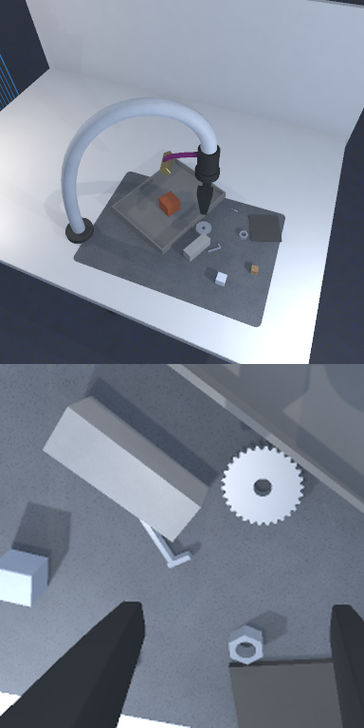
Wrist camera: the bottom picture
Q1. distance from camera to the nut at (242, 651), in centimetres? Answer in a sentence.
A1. In camera coordinates, the nut at (242, 651) has a depth of 35.7 centimetres.

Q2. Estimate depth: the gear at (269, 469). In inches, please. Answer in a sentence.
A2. The range from the camera to the gear at (269, 469) is 11.2 inches.

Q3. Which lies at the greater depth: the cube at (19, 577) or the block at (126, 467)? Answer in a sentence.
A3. Of the cube at (19, 577) and the block at (126, 467), the more remote from the camera is the cube.

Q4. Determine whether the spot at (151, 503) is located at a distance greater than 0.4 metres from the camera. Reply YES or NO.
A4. NO.

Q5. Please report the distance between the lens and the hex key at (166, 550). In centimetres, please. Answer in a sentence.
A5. From the viewpoint of this photo, the hex key at (166, 550) is 32.7 centimetres away.

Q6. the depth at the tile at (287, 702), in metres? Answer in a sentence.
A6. The camera sees the tile at (287, 702) at a depth of 0.374 metres.

